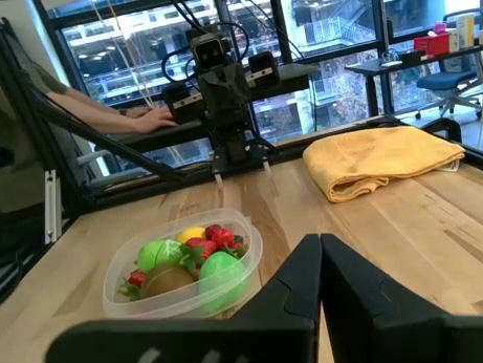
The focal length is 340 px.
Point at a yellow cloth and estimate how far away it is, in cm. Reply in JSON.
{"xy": [354, 161], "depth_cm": 57.0}
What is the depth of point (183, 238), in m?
0.39
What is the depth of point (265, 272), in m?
0.39
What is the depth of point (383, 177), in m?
0.53
